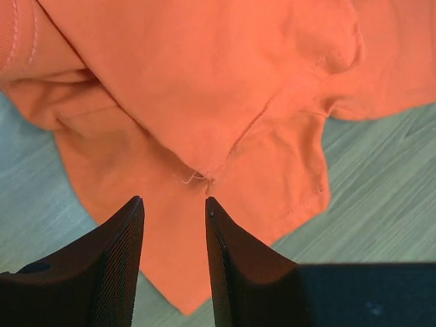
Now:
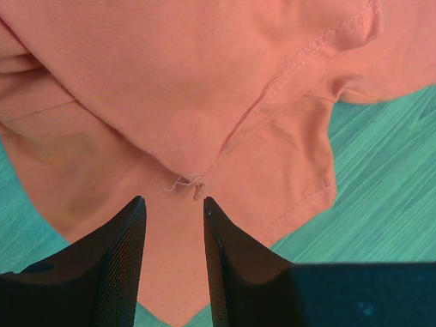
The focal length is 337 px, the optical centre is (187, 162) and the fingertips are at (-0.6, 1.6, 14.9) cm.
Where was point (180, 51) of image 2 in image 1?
[199, 70]
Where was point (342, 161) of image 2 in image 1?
[335, 171]
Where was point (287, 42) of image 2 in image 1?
[286, 66]
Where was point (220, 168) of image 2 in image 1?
[229, 168]
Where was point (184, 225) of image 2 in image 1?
[197, 216]
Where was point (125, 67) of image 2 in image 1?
[157, 81]
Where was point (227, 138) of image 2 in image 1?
[235, 143]
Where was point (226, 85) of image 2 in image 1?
[235, 99]
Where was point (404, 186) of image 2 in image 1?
[395, 198]
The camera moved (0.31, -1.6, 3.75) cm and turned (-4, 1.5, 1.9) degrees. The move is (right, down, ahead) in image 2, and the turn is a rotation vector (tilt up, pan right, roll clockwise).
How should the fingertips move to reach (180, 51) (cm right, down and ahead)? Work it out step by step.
Same point in image 1: (199, 70)
Lens distortion: small
Corrected for the turn = (199, 70) rotated by (4, -1.5, -1.9) degrees = (187, 44)
Parallax in x = 187 − 180 = 7 px, too small to triangulate
Depth ≈ 15.0 cm
Right of the camera = (x − centre x) × depth ÷ focal length = (180 − 187) × 15.0 ÷ 337 = -0.3 cm
Down from the camera = (y − centre y) × depth ÷ focal length = (51 − 162) × 15.0 ÷ 337 = -4.9 cm
Offset = (right, down, depth) − fingertips = (-0.3, -4.9, 15.0) − (-0.6, 1.6, 14.9) = (0.3, -6.5, 0.1) cm
Between the fingers? no
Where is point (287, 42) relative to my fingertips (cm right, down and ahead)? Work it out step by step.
Same point in image 1: (286, 66)
Lens distortion: small
Corrected for the turn = (286, 66) rotated by (4, -1.5, -1.9) degrees = (275, 38)
Parallax in x = 275 − 287 = -12 px
Pixels from centre = 275 − 187 = 88 px
Depth = (focal length × move right − pixels from centre × move ahead) ÷ parallax = (337 × 0.31 − 88 × 3.75) ÷ (-12) = (104.47 − 330) ÷ (-12) = -225.53 ÷ (-12) = 18.8 cm
Right of the camera ≈ 5.7 cm
Down from the camera ≈ -6.8 cm
Offset = (right, down, depth) − fingertips = (5.7, -6.8, 18.8) − (-0.6, 1.6, 14.9) = (6.3, -8.4, 3.9) cm
Between the fingers? no
